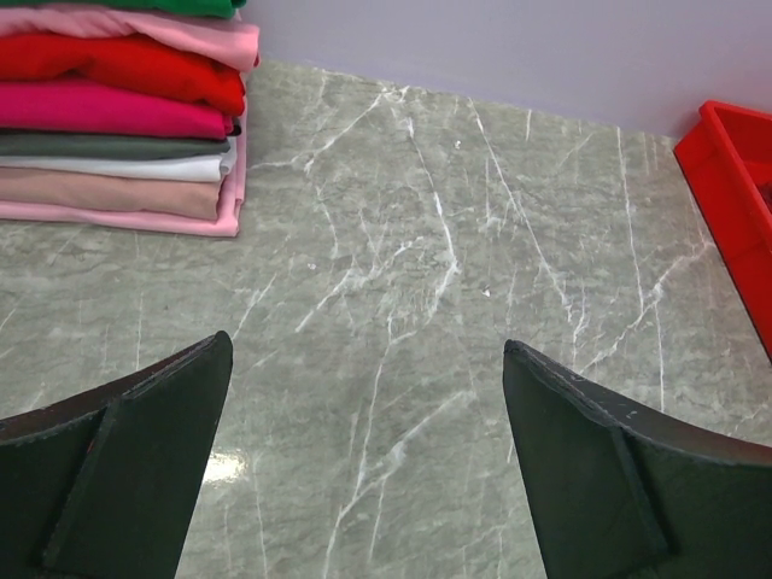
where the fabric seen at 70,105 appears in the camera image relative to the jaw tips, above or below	above
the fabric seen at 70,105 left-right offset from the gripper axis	0.213 metres left
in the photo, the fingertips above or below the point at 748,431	above
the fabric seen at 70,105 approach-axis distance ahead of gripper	0.220 metres
